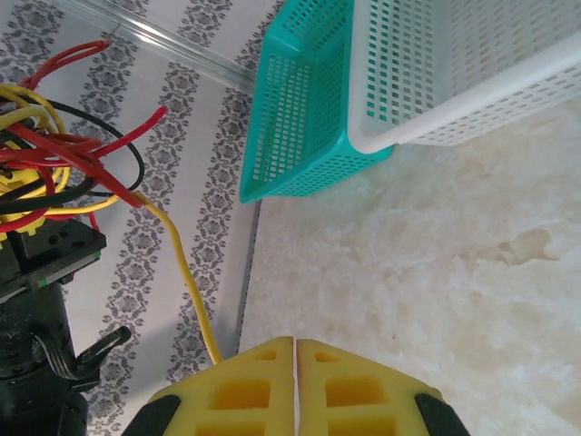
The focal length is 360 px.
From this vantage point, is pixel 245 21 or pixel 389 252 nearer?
pixel 389 252

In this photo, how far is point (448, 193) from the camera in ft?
1.170

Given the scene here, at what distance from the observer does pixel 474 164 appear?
33.9 centimetres

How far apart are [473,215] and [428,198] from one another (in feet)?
0.187

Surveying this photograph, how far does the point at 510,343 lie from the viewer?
0.274 metres

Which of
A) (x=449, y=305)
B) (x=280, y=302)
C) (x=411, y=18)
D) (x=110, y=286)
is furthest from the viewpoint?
(x=110, y=286)

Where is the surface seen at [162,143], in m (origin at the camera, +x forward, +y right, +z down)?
(0.739, -0.265, -0.162)

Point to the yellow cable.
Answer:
(186, 272)

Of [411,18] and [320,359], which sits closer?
[320,359]

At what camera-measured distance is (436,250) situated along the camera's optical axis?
1.158 feet

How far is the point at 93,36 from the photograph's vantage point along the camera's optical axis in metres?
0.696

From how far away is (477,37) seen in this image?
361 mm

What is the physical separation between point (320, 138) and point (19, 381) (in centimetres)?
49.5

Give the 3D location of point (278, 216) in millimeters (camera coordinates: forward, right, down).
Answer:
(667, -23, -10)

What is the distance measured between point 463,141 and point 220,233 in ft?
1.792

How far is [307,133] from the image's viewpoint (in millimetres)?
624

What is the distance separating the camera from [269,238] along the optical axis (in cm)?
68.0

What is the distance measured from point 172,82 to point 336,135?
551 millimetres
